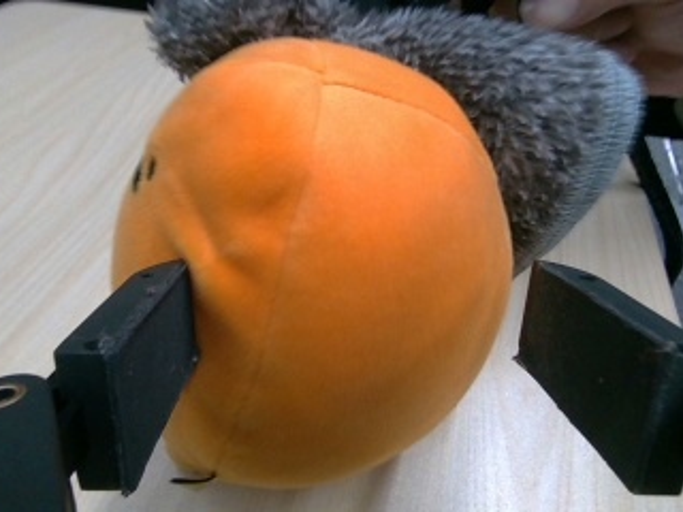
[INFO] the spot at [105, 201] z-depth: 26.0 centimetres.
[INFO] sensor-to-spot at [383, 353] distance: 10.2 centimetres.
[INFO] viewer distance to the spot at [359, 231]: 9.5 centimetres.
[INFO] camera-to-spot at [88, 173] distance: 27.7 centimetres.
